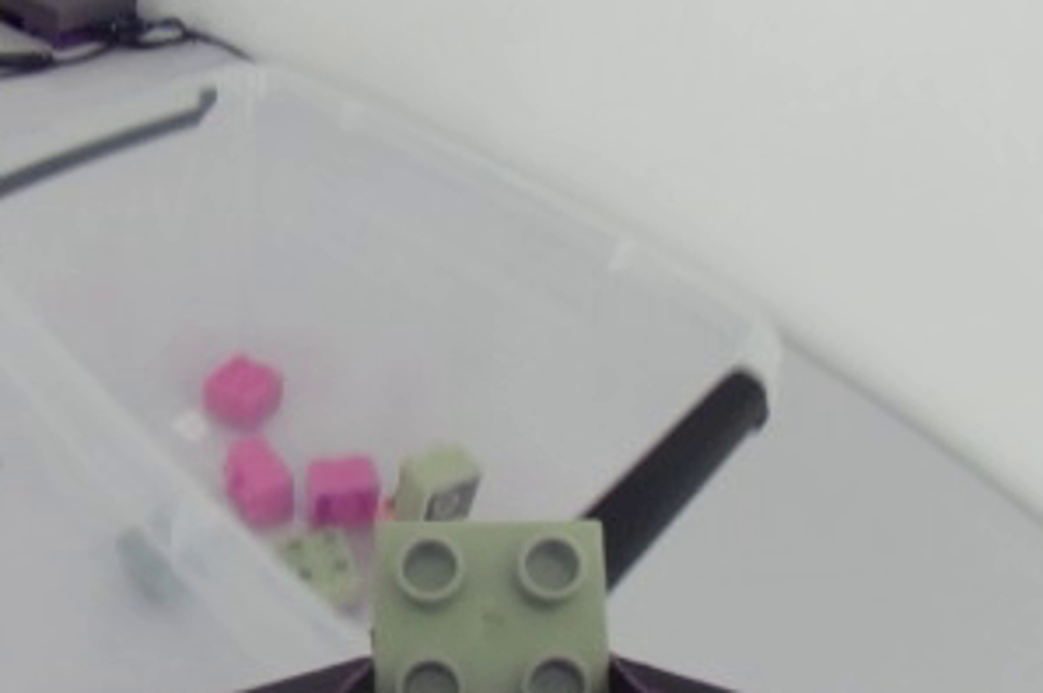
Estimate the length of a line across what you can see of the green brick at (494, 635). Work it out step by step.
Physical size ≈ 2.9 cm
Endpoints: (376, 635), (603, 635)
Apparent size = 603 - 376 = 227 px
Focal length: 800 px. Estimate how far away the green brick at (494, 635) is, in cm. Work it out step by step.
Distance = focal length * physical size / apparent size = 800 * 2.9 / 227 = 10.2 cm
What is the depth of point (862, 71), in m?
0.438
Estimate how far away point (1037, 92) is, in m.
0.369
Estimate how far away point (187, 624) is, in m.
0.328
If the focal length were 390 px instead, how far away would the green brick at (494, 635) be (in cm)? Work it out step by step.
Distance = focal length * physical size / apparent size = 390 * 2.9 / 227 = 5.0 cm
